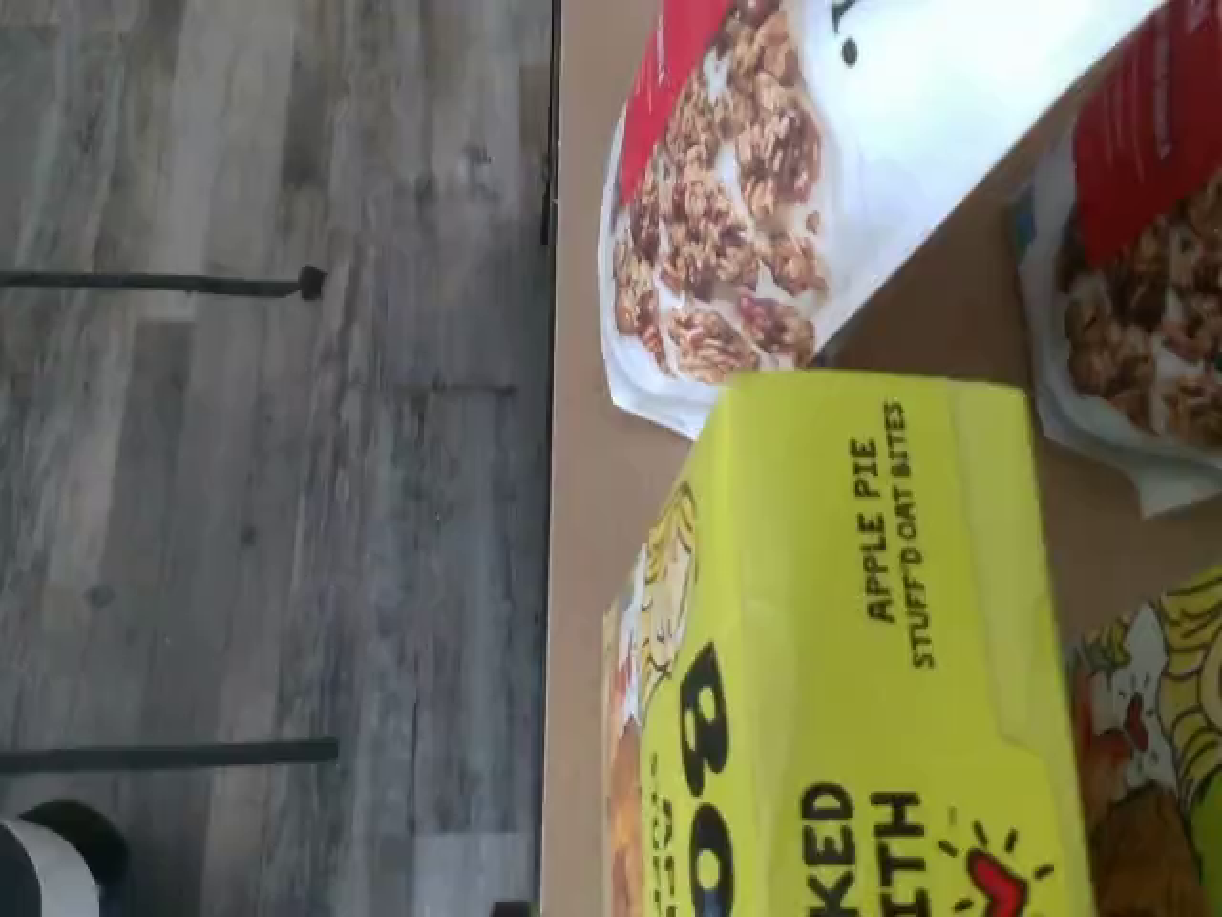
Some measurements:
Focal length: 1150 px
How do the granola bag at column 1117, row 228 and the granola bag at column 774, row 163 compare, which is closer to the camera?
The granola bag at column 774, row 163.
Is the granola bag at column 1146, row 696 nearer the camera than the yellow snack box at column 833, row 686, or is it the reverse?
The yellow snack box.
